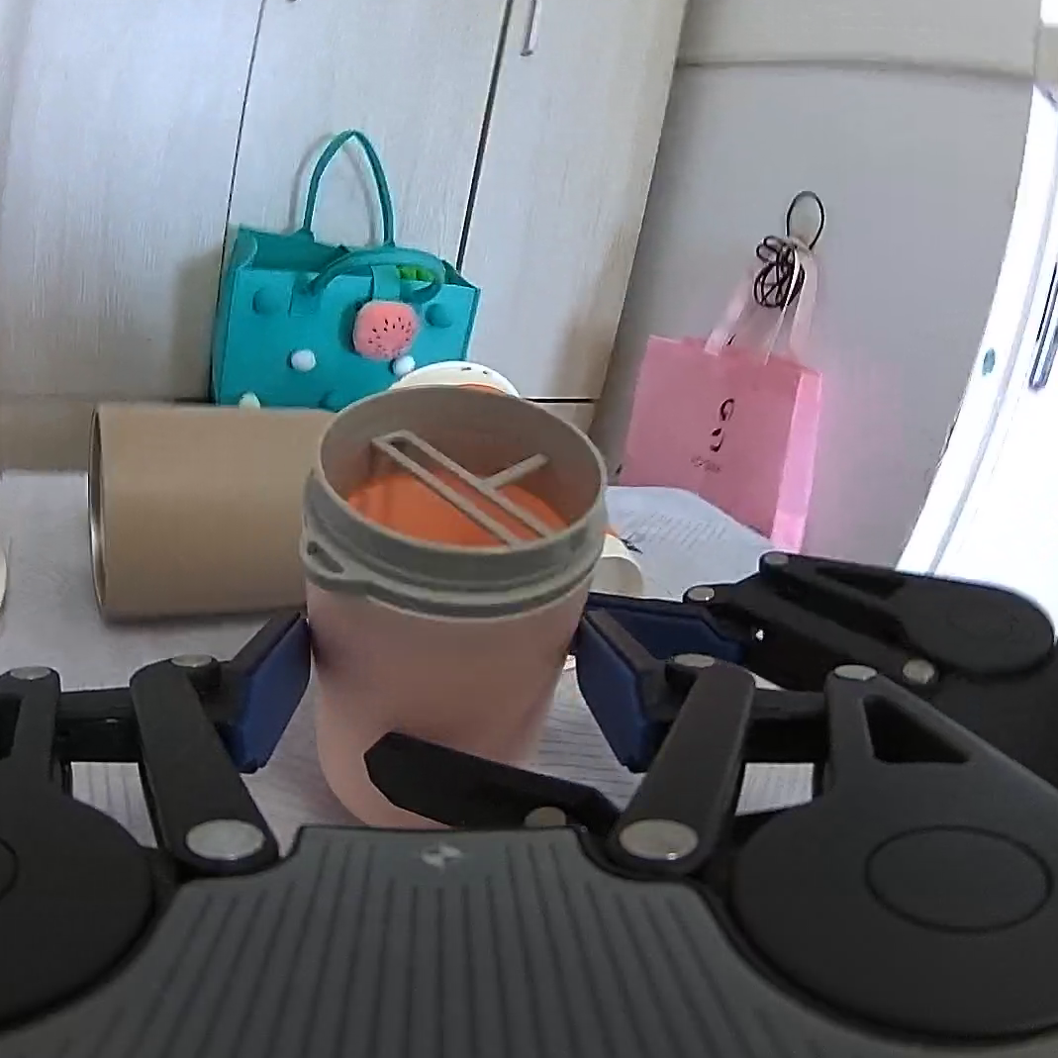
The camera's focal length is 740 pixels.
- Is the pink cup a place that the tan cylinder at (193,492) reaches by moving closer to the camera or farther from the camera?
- closer
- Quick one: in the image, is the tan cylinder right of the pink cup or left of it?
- left
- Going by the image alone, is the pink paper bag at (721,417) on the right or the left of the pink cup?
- right
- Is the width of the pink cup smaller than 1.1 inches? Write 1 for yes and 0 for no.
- 0
